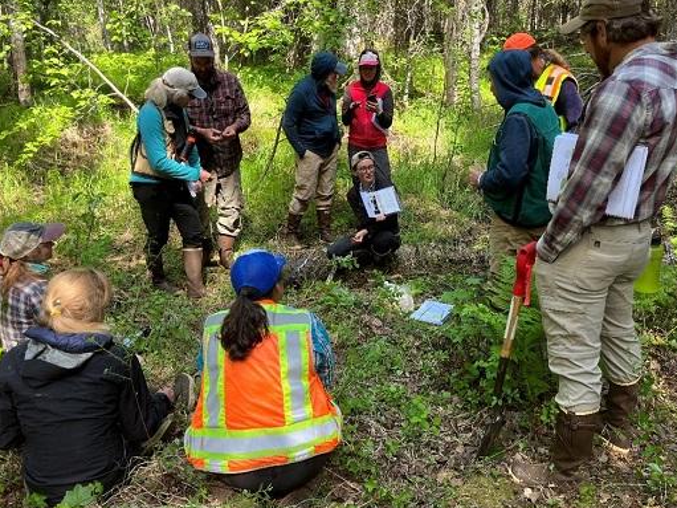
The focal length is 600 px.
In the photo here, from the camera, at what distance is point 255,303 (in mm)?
2677

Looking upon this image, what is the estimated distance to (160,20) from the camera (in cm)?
816

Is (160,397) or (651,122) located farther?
(160,397)

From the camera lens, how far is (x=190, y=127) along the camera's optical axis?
17.0 feet

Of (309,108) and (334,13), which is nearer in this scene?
(309,108)

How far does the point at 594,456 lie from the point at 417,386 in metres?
1.08

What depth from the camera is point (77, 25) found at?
56.6ft

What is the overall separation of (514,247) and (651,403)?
1241 millimetres

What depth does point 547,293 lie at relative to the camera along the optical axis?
2.79 m

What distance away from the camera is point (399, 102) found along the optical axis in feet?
34.2

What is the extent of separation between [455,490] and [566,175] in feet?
5.33

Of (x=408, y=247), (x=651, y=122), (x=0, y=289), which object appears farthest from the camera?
(x=408, y=247)

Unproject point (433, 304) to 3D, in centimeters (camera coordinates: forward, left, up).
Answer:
(474, -76, -40)

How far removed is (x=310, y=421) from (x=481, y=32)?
9.87 metres

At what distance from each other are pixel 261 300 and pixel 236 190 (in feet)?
10.4

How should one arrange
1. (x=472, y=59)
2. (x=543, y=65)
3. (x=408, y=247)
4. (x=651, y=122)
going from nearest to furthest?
1. (x=651, y=122)
2. (x=543, y=65)
3. (x=408, y=247)
4. (x=472, y=59)

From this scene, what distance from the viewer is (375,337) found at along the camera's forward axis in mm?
4340

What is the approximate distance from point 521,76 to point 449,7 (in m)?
7.25

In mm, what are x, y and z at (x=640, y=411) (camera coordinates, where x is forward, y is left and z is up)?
(3401, -1735, -905)

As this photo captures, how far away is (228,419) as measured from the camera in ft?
8.89

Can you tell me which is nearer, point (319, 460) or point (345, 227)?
point (319, 460)

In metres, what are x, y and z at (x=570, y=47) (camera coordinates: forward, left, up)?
(14.45, -5.69, 5.08)

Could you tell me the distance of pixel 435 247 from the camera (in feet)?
19.3
